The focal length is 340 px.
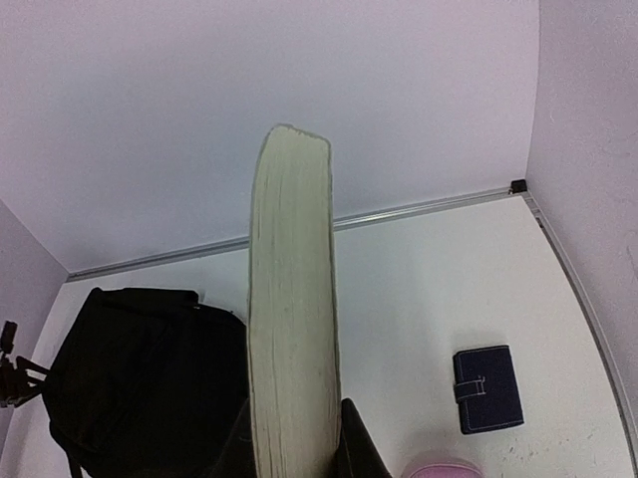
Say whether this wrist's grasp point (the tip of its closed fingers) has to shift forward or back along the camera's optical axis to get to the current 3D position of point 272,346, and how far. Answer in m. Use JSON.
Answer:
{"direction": "back", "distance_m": 0.027}

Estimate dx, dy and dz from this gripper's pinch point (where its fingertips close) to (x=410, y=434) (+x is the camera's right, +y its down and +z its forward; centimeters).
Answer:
(11.4, 17.9, 25.7)

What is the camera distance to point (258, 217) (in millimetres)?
75

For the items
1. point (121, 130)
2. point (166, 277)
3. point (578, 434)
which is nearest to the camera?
point (578, 434)

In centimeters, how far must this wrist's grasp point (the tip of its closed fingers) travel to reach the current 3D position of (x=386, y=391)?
34.6

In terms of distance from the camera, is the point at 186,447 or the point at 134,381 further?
the point at 134,381

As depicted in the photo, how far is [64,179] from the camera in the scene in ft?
1.923

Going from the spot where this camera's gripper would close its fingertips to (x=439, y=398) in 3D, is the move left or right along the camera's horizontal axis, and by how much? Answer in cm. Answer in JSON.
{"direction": "right", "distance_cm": 15.3}

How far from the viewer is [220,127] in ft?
1.701

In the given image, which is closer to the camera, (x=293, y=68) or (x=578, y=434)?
(x=578, y=434)

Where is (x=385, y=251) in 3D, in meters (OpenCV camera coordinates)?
(0.119, 0.019, 0.550)

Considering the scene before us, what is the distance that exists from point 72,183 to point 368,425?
2.304 ft

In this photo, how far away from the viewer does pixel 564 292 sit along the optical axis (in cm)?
40.0

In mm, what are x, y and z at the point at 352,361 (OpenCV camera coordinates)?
(54, 163, 438)

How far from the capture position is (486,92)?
45.5 centimetres

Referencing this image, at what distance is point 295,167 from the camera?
0.266ft

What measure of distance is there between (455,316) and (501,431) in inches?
6.78

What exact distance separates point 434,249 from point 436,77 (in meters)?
0.268

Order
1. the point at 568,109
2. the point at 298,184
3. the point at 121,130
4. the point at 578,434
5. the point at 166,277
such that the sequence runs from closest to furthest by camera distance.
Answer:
1. the point at 298,184
2. the point at 578,434
3. the point at 568,109
4. the point at 121,130
5. the point at 166,277

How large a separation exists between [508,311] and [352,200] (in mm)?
334

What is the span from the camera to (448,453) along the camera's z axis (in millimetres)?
321

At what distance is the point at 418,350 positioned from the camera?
16.65 inches

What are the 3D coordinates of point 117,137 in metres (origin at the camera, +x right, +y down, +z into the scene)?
(-0.344, -0.180, 0.523)

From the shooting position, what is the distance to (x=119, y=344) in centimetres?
47.0

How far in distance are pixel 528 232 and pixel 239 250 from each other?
0.521m

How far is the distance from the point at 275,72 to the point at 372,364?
1.401 feet
